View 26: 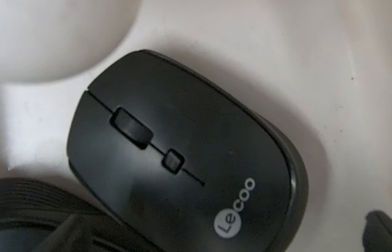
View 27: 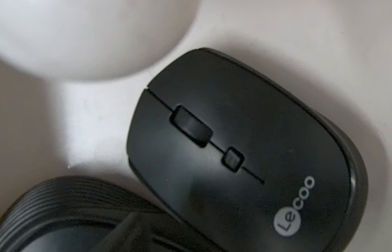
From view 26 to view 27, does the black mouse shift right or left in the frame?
right
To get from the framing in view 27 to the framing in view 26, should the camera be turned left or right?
right
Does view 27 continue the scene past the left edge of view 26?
yes
